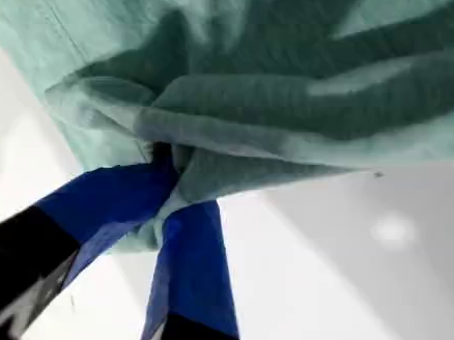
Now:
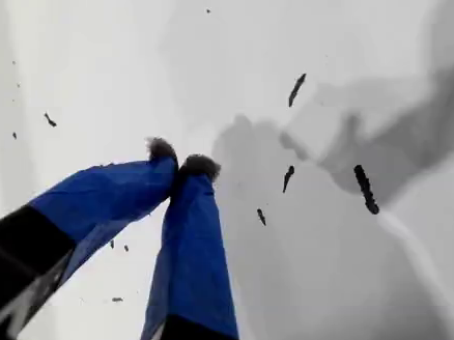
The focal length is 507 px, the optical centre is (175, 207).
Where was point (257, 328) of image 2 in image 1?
out of view
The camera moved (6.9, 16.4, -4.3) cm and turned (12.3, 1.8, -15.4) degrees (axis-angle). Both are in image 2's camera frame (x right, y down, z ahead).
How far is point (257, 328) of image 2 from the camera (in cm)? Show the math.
Same point in image 1: out of view, so can't triangulate
Depth by eye ≈ 17.2 cm
